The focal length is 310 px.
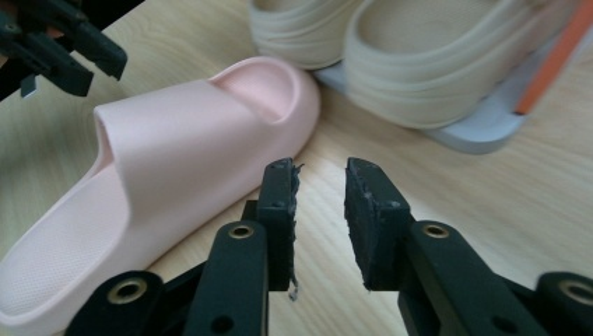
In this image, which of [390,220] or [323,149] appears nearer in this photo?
[390,220]

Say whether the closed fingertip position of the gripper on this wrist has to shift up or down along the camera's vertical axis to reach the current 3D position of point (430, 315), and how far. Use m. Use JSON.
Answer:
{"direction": "down", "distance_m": 0.025}

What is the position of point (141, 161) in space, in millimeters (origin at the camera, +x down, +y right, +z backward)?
(-3, -80, -158)

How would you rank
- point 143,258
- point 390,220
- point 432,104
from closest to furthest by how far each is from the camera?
1. point 390,220
2. point 432,104
3. point 143,258

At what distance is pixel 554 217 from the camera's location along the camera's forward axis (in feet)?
0.50

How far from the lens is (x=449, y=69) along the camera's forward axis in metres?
0.15

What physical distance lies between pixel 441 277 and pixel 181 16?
0.44 meters

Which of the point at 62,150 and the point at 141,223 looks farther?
the point at 62,150

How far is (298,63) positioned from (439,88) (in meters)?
0.11

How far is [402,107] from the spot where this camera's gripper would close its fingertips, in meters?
0.09

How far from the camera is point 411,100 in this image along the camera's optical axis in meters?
0.16

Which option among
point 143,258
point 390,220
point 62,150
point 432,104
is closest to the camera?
point 390,220

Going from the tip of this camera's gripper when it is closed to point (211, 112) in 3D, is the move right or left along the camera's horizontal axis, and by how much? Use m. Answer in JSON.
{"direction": "left", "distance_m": 0.058}

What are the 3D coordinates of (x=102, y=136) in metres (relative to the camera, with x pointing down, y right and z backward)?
(-0.022, -0.135, -0.211)

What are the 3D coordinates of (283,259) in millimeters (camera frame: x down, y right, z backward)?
(24, -3, -78)

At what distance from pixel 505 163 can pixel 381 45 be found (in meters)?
0.10

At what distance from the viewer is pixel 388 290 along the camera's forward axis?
3.22 inches

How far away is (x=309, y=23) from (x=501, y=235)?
0.568 feet

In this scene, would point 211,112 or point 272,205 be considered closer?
point 272,205

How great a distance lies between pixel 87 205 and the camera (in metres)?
0.21

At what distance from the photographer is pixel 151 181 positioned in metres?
0.17

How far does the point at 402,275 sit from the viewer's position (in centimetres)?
7.7

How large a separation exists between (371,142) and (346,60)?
0.06 metres

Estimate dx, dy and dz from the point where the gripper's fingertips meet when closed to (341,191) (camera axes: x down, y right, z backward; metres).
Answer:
(0.008, 0.021, -0.083)

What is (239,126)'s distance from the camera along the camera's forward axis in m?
0.18

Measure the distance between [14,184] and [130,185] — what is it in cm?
24.4

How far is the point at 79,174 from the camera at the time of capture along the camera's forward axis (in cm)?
28.1
